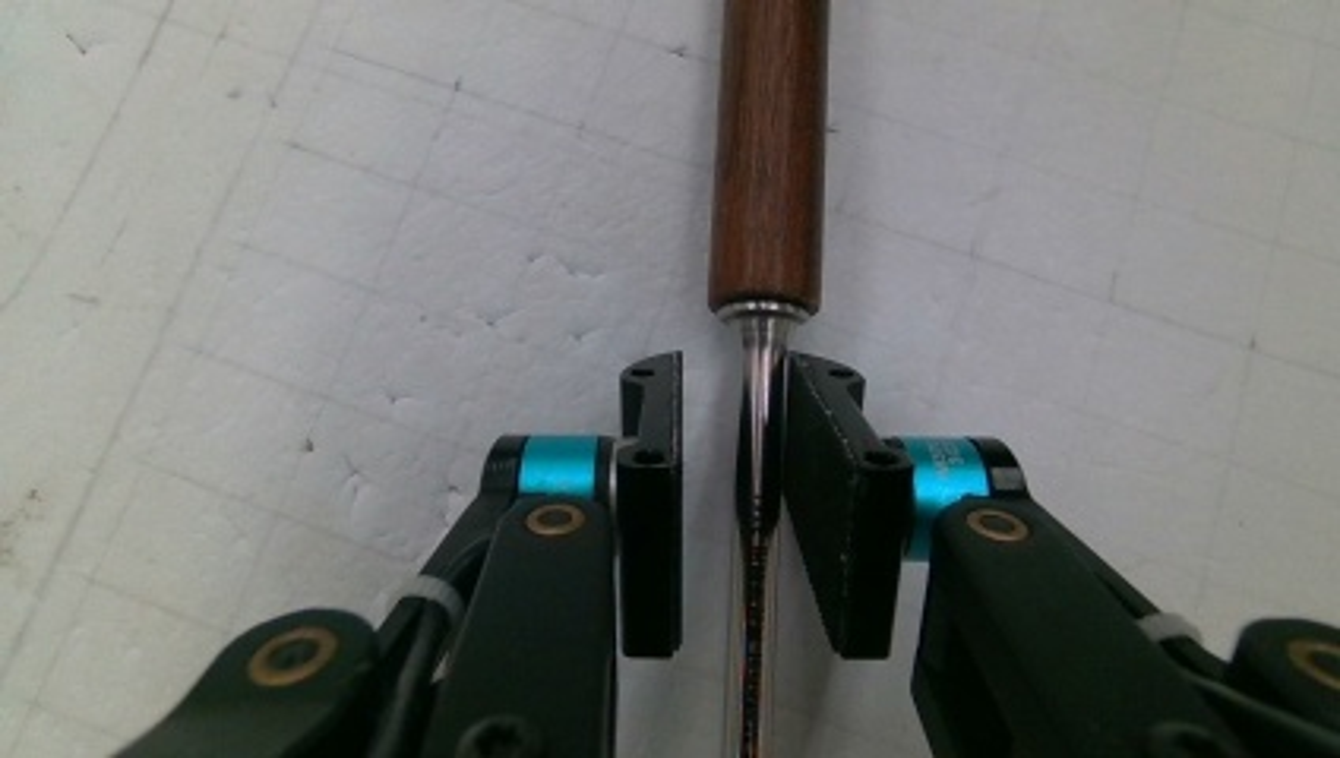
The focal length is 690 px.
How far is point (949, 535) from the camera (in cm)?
6.6
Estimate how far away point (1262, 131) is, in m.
0.120
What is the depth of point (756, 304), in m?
0.093
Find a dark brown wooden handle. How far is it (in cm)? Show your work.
Location: (775, 42)
Edge pixels: (720, 153), (824, 156)
Size in pixels = sqrt((824 - 720)^2 + (156 - 153)^2) = 104 px
Actual size: about 1.7 cm
Depth = focal length * actual size / size in pixels = 690 * 1.7 / 104 = 11.3 cm
